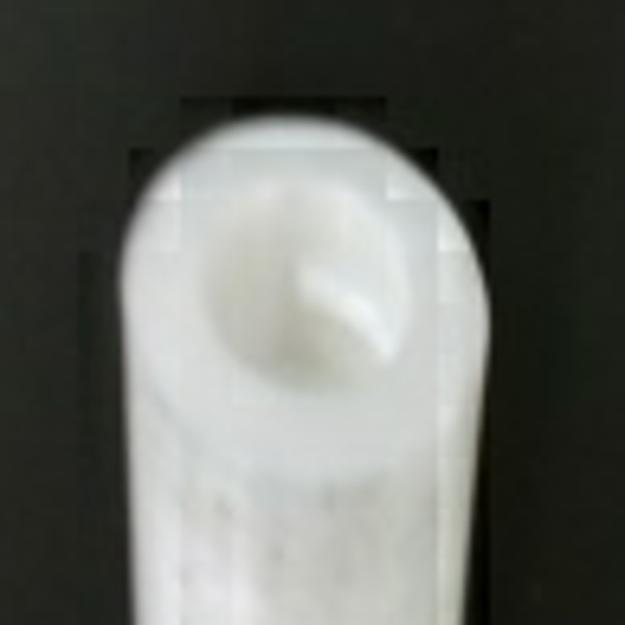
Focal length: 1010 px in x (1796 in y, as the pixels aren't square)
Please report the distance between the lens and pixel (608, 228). 15.8 cm.
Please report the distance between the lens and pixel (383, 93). 14.9 cm.
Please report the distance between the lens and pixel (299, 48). 14.7 cm.
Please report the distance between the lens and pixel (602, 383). 16.4 cm.
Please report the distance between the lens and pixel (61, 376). 15.5 cm.
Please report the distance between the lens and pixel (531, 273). 15.8 cm.
